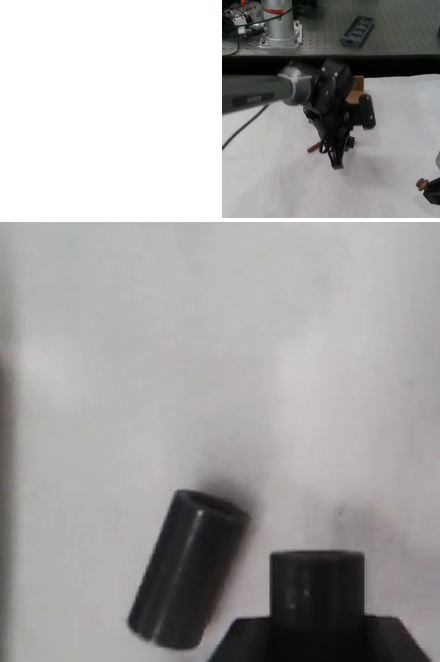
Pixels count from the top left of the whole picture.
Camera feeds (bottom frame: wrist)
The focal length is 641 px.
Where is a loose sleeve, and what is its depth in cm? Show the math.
Pixel: (188, 571)
Edges: (160, 646), (216, 497)
Span in pixels = √((216 - 160)² + (646 - 497)²) = 159 px
Real span ≈ 3.4 cm
Distance = focal length × real span / span in pixels = 641 × 3.4 / 159 = 13.7 cm
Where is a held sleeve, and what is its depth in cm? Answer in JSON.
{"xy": [315, 602], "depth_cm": 10.8}
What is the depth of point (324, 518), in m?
0.137
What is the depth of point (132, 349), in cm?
14.3
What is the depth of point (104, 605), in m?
0.152
